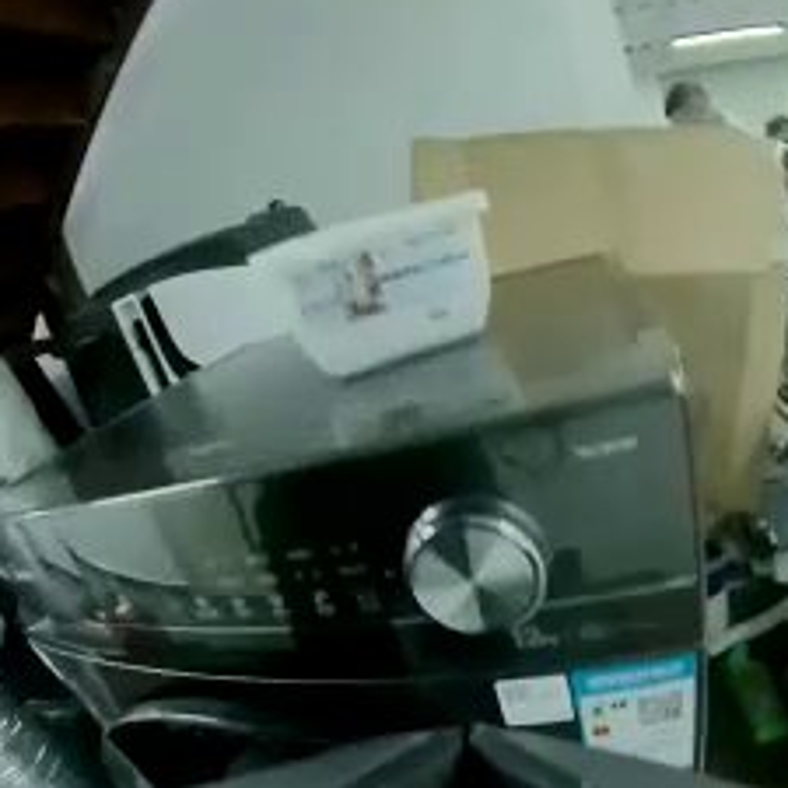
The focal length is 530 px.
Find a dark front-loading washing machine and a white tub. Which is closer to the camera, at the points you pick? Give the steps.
Dark front-loading washing machine: at (404, 502), depth ≈ 23.2 cm
White tub: at (383, 278), depth ≈ 33.7 cm
Comparison: 23.2 < 33.7
Answer: dark front-loading washing machine
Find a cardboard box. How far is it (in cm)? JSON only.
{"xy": [628, 236], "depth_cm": 67.9}
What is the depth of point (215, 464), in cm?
26.4
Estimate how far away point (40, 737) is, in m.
0.562
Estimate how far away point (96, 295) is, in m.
1.022
